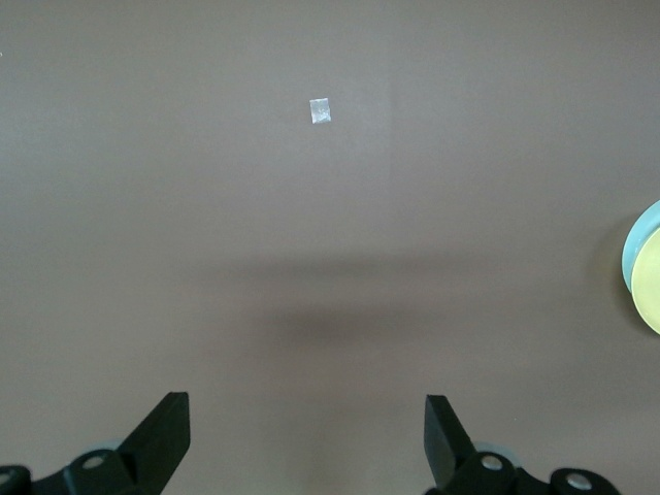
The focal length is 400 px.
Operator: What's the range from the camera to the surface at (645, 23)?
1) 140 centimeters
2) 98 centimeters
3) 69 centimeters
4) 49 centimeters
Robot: 4) 49 centimeters
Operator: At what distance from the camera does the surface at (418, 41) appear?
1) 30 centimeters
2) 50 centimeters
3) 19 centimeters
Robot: 2) 50 centimeters
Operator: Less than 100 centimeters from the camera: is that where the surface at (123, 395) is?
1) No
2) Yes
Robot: 2) Yes
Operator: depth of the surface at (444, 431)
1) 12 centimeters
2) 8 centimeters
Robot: 1) 12 centimeters
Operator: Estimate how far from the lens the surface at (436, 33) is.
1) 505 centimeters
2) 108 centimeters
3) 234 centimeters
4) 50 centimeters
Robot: 4) 50 centimeters
